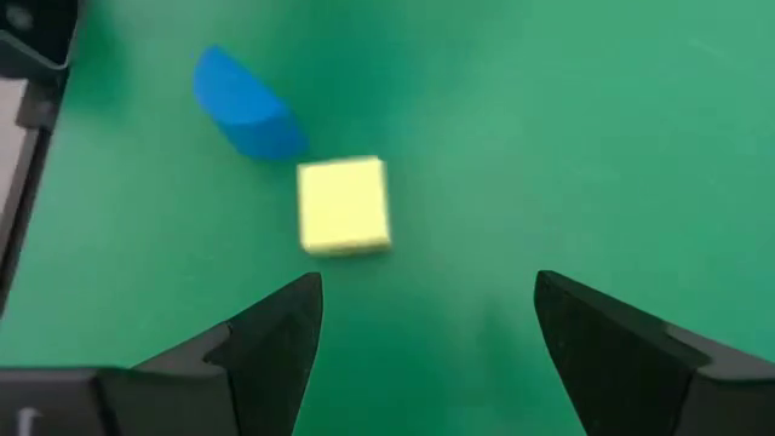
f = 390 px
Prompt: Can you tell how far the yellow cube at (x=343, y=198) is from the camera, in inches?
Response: 5.7 inches, roughly.

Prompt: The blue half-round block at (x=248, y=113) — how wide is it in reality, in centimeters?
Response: Somewhere near 2.3 centimeters.

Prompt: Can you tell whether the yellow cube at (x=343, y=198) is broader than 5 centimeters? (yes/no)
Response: No.

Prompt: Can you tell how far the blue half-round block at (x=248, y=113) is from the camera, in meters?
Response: About 0.137 meters from the camera.

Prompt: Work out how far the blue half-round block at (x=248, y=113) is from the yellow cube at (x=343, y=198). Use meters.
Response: Close to 0.045 meters.

